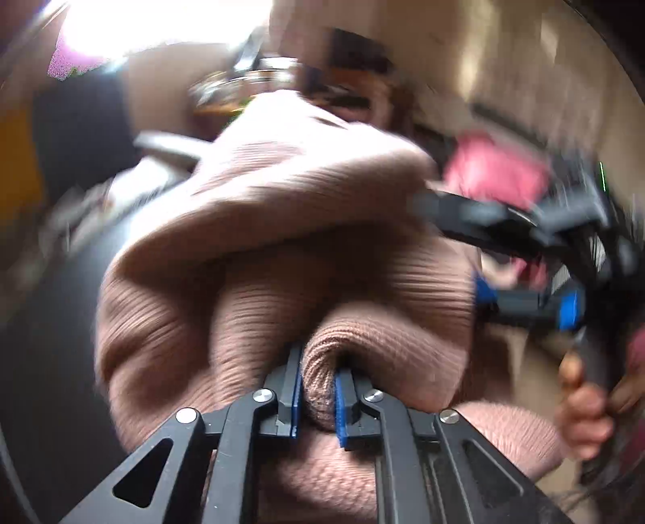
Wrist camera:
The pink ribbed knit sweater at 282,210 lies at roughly 0.102 metres from the camera.
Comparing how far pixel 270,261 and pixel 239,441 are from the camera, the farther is pixel 270,261.
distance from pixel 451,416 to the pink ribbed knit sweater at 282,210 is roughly 0.103 metres
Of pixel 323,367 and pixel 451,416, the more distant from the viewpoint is pixel 323,367.
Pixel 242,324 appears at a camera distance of 0.101 metres.
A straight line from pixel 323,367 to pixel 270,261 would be 0.051 metres long.
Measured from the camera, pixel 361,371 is 0.098 metres away.
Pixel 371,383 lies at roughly 0.098 metres from the camera.
